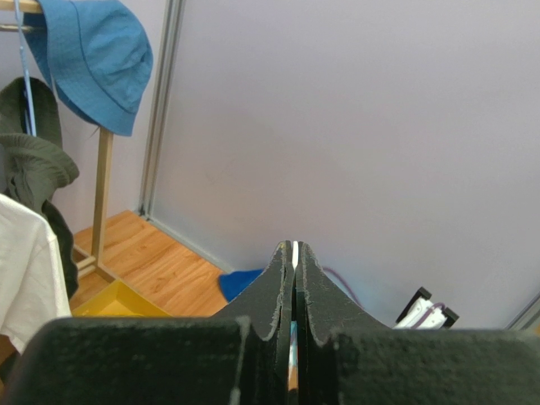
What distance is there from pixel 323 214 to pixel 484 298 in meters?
0.405

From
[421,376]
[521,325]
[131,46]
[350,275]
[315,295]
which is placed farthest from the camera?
[350,275]

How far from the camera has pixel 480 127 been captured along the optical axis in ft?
2.161

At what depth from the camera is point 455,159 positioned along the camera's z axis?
0.698m

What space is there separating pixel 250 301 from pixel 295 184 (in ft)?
2.693

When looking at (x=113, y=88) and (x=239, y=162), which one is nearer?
(x=113, y=88)

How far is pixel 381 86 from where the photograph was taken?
2.376ft

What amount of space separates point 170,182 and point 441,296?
0.802 metres

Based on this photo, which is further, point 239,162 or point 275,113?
point 239,162

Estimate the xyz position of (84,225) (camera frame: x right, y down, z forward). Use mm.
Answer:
(-498, 62, 1016)

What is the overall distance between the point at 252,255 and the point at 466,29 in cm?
74.2

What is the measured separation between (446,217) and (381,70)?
1.096 feet

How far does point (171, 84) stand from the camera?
3.224 ft

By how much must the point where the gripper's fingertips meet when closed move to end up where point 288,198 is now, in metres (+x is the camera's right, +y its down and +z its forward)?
(0.039, -0.029, 0.776)

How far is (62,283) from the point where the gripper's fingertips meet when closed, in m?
0.401

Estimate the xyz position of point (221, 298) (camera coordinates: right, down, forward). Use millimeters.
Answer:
(-124, 249, 955)

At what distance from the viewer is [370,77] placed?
2.388 ft

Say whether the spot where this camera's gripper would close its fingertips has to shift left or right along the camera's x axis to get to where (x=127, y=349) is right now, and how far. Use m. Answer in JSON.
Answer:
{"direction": "left", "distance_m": 0.023}

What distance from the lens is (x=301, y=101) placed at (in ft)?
2.691

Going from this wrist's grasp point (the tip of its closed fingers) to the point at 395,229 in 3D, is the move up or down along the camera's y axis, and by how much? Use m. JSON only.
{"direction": "down", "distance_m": 0.040}

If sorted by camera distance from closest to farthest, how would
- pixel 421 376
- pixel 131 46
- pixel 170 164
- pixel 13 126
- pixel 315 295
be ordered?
pixel 421 376
pixel 315 295
pixel 13 126
pixel 131 46
pixel 170 164

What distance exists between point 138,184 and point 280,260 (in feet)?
3.539

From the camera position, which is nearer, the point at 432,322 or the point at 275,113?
the point at 432,322

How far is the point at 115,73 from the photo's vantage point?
63.9cm

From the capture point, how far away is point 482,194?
0.695m

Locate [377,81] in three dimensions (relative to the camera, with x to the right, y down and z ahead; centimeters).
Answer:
(21.7, -24.5, 72.4)

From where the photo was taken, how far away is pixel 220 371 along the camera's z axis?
31 millimetres
